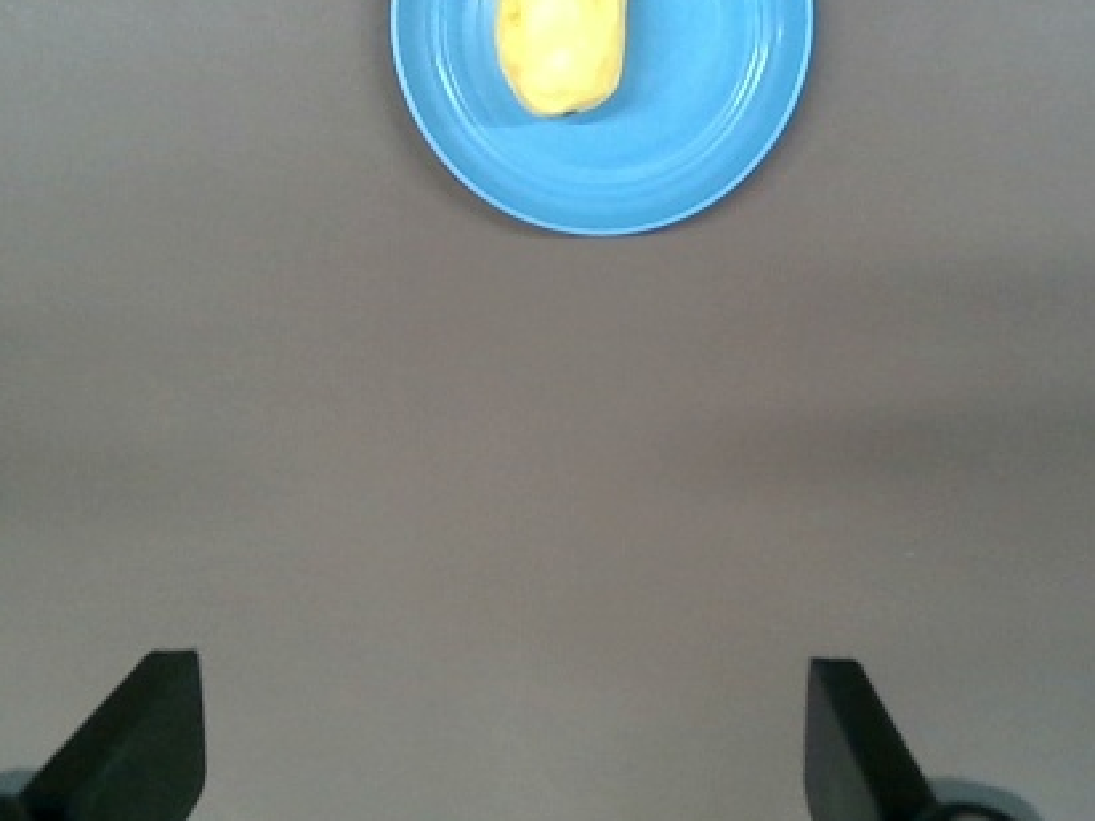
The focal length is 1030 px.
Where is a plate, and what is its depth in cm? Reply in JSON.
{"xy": [721, 115], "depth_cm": 51.1}
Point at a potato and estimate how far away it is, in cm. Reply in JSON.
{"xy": [562, 14], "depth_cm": 45.8}
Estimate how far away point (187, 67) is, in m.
0.513
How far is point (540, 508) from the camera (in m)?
0.567
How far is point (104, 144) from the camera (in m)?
0.522
